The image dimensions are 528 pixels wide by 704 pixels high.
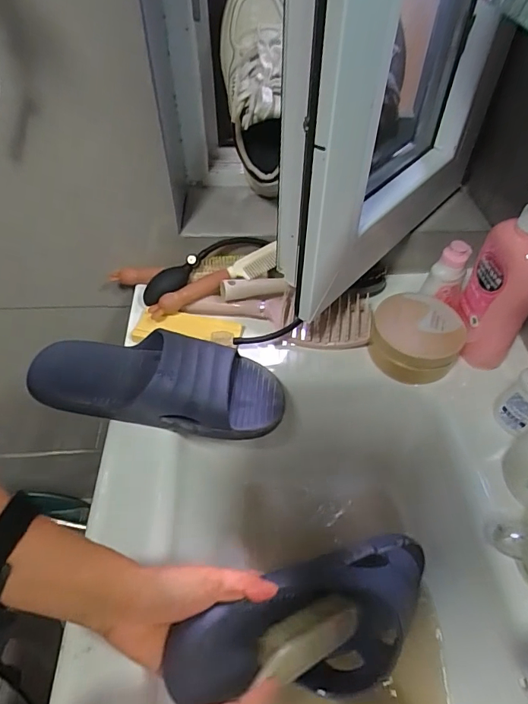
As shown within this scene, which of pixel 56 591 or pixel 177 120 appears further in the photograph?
pixel 177 120

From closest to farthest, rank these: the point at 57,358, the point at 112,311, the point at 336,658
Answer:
1. the point at 336,658
2. the point at 57,358
3. the point at 112,311

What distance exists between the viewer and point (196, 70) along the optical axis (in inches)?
20.99

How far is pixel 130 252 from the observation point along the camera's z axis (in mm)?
629

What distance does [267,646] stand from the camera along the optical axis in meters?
0.352

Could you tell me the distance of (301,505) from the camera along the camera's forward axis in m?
0.566

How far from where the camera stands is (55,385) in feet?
1.582

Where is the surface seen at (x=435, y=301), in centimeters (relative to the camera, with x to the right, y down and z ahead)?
(21.0, -6.2, 54.2)

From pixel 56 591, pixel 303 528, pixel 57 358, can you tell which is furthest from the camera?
pixel 303 528

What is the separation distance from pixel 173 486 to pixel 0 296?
1.332 feet

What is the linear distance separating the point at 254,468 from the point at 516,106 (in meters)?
0.570

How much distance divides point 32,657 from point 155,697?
0.329 m

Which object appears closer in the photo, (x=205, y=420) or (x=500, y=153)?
(x=205, y=420)

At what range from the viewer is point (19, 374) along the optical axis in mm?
753

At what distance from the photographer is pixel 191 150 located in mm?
617

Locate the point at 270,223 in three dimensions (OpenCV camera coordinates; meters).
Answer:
(0.008, -0.179, 0.613)

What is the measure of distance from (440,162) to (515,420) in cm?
32.7

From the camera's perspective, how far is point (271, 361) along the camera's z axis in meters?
0.594

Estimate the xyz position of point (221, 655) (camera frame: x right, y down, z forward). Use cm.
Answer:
(-3.3, 23.3, 34.3)

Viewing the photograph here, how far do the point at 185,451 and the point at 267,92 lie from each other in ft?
1.398

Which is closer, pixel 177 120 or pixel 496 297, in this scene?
pixel 496 297

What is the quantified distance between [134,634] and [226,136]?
24.67 inches

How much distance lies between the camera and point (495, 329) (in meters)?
0.497
